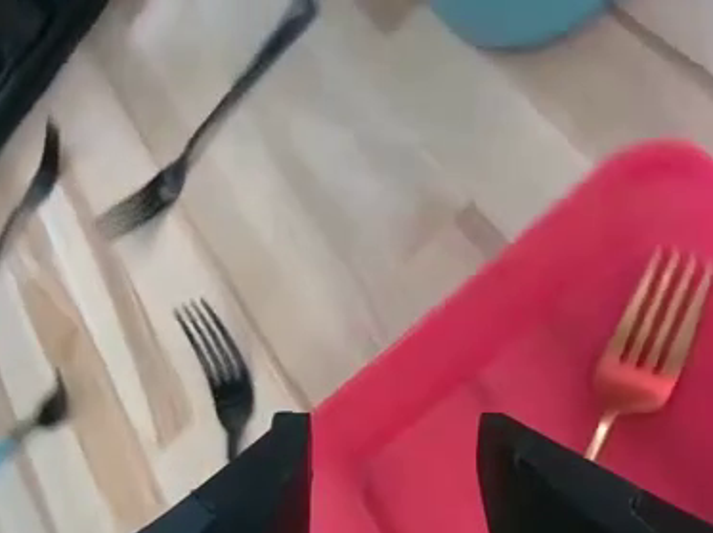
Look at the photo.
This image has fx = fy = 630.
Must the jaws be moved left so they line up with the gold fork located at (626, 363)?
nope
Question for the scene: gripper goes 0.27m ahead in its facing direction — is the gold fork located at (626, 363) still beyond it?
nope
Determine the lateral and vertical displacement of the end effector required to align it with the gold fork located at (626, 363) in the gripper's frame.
right by 0.088m / down by 0.030m
